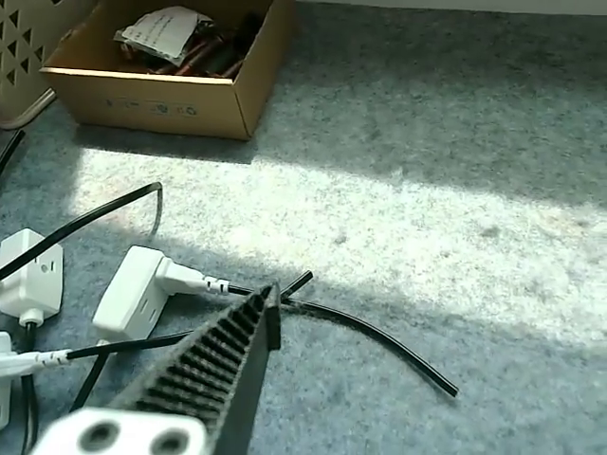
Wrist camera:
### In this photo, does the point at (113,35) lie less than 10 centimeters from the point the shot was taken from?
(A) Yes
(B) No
(B) No

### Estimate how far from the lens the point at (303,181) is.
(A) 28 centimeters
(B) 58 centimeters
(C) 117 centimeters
(A) 28 centimeters

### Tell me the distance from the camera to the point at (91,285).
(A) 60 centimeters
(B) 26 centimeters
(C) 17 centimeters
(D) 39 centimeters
(B) 26 centimeters

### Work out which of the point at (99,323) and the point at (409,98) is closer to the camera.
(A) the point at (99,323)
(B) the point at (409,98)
(A) the point at (99,323)

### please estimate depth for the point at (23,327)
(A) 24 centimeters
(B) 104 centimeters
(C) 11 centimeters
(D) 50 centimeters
(A) 24 centimeters

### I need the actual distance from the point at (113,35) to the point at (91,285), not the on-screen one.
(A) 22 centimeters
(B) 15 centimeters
(A) 22 centimeters

